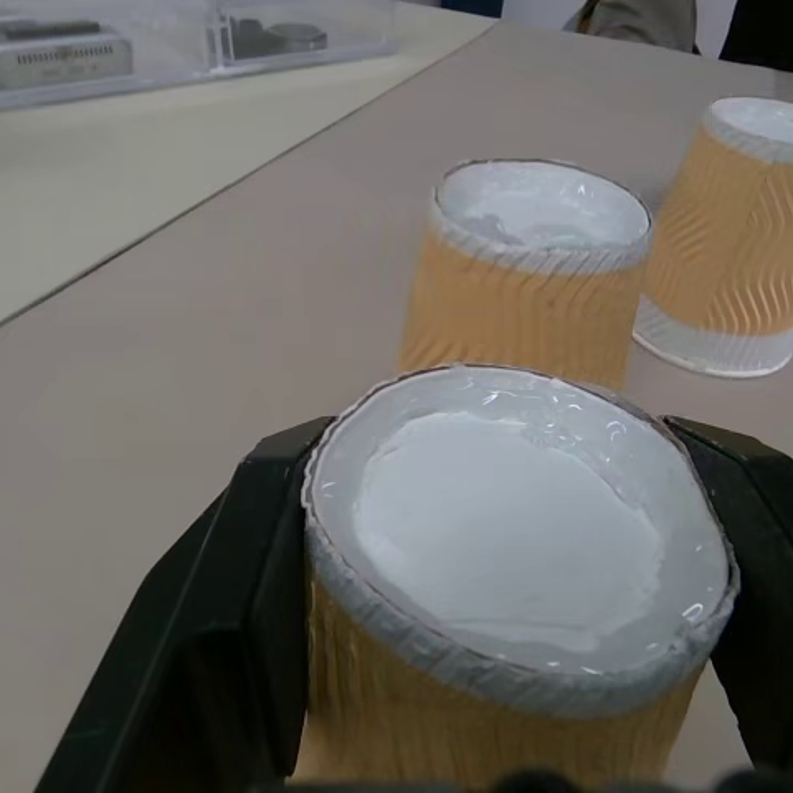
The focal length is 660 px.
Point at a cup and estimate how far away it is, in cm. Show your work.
Pixel: (755, 202)
Edges: (694, 369), (789, 105)
Size in pixels = sqrt((789 - 694)**2 + (369 - 105)**2) = 281 px
Real size ~ 10.2 cm
Distance = focal length * real size / size in pixels = 660 * 10.2 / 281 = 24.0 cm
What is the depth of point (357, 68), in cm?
53.5
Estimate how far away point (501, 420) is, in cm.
8.6
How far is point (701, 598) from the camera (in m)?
0.066
